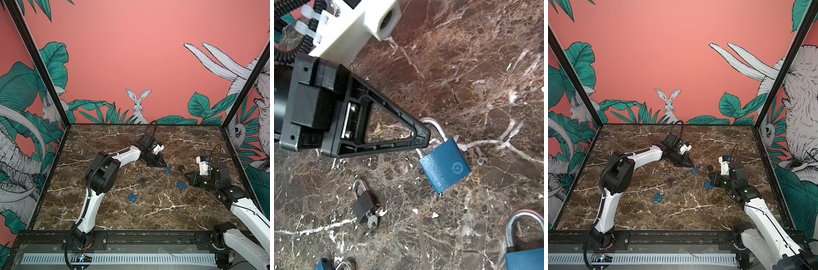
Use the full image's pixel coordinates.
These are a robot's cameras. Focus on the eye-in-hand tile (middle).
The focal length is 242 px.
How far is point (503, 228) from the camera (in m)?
0.223
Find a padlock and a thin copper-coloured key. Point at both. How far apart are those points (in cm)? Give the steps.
Padlock: pixel (444, 165), depth ≈ 21.4 cm
Thin copper-coloured key: pixel (422, 249), depth ≈ 26.6 cm
Gap in the image plane ≈ 9.0 cm
Depth gap = 26.6 - 21.4 = 5.2 cm
Total distance = √(gap in the image plane² + depth gap²) = √(9.0² + 5.2²) = 10.4 cm
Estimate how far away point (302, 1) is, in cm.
19.9
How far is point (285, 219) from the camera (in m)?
0.447
